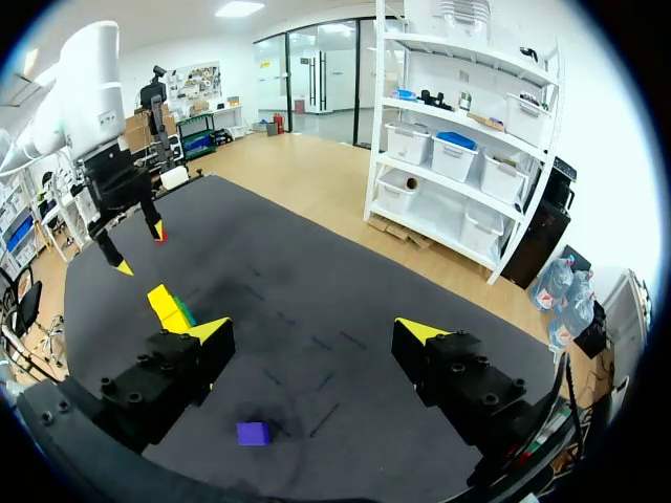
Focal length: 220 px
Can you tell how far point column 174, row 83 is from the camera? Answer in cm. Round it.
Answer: Point column 174, row 83 sits about 233 centimeters away.
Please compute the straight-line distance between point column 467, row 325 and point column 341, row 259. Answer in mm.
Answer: The distance is about 264 millimeters.
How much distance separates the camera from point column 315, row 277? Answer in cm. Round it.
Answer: Roughly 39 centimeters.
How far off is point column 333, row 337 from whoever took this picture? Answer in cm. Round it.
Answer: 30 centimeters.
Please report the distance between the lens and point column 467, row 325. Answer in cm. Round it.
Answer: Estimated at 30 centimeters.
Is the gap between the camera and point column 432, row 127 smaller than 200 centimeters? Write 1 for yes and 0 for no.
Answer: 1
